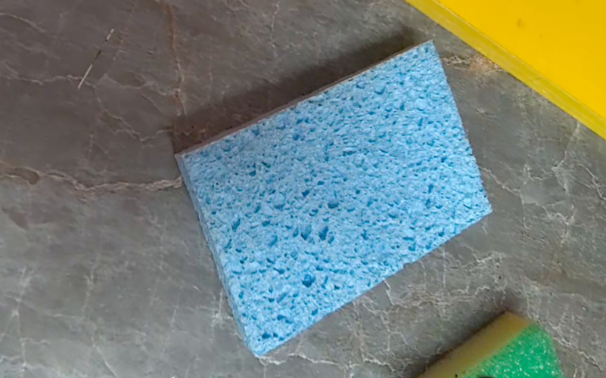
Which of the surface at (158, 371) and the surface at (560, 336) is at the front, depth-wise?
The surface at (158, 371).
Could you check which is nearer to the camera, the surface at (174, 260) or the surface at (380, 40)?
The surface at (174, 260).
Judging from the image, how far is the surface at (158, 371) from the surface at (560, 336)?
19.4 cm.
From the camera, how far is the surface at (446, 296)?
25.1 cm.
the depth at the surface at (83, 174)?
17.8 cm.
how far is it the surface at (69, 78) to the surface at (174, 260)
7.5 cm.
